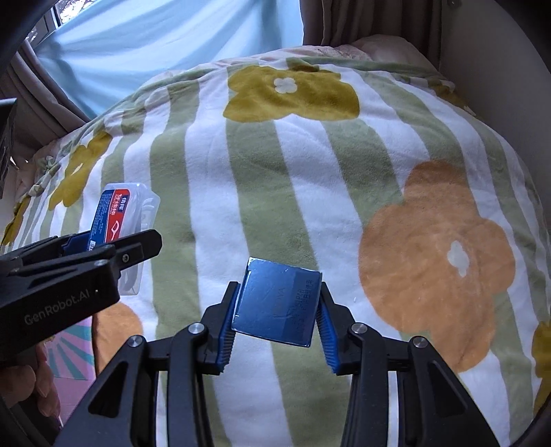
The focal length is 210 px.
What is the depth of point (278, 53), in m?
0.424
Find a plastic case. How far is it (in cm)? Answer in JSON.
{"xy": [127, 207], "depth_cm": 11.5}
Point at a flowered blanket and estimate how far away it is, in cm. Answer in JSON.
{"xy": [356, 171], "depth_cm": 25.0}
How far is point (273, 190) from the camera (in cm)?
26.2
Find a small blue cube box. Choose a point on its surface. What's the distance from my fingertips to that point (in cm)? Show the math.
Where the fingertips would meet: at (277, 292), depth ≈ 12.9 cm
Small blue cube box: at (276, 306), depth ≈ 9.1 cm
Forward = object depth - fingertip depth = 9.1 - 12.9 = -3.8 cm
Right of the fingertips ≈ -0.1 cm
Down from the fingertips ≈ -0.4 cm
Distance = √(forward² + right² + down²) = √((-3.8)² + (-0.1)² + (-0.4)²) = 3.8 cm
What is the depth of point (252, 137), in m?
0.273
